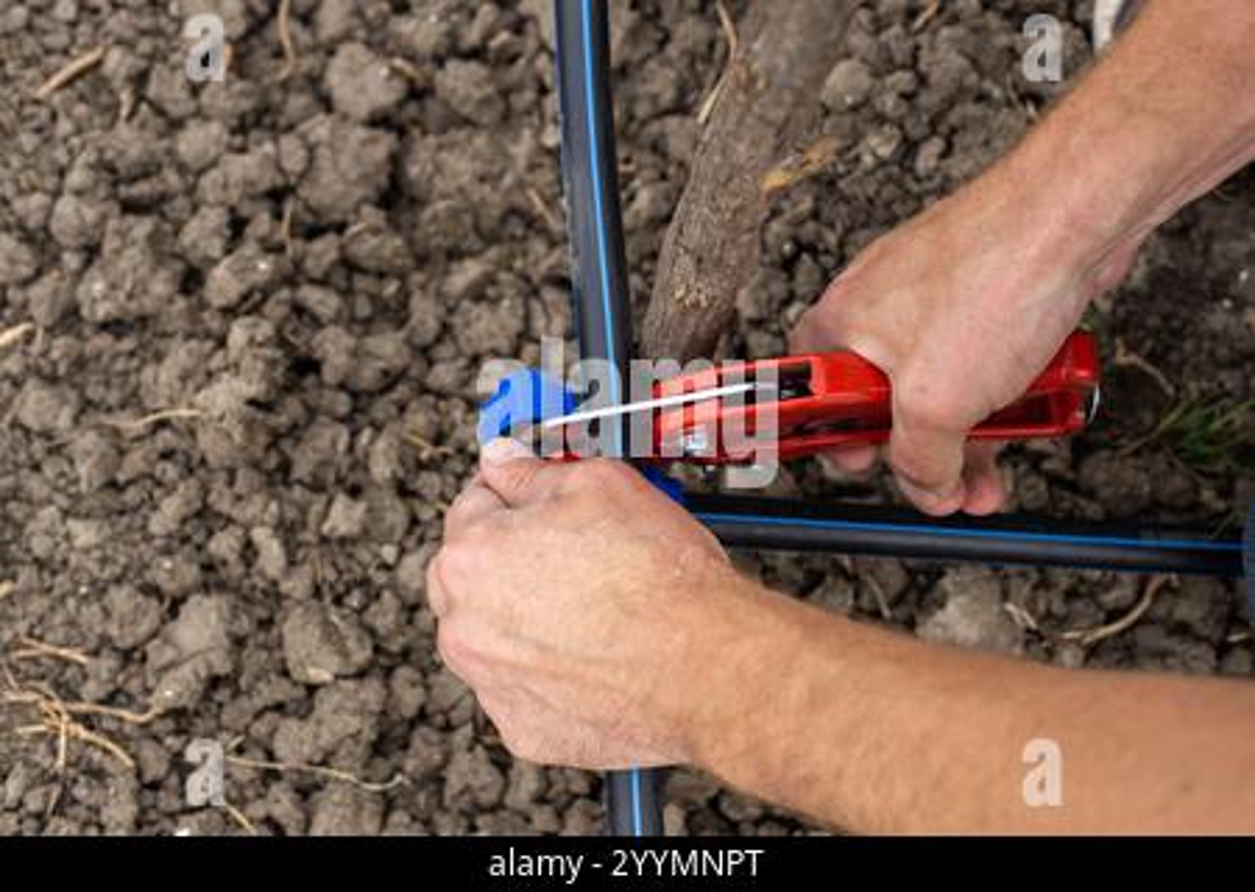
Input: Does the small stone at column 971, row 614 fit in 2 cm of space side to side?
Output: no
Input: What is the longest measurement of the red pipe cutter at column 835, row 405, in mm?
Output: roughly 202 mm
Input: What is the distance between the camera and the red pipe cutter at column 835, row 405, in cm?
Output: roughly 85.4 cm
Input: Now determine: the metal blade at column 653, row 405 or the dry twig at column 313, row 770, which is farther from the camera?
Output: the dry twig
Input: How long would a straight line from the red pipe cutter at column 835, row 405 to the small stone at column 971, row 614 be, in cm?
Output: roughly 23.6 cm
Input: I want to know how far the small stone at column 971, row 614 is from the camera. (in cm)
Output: roughly 105.6 cm
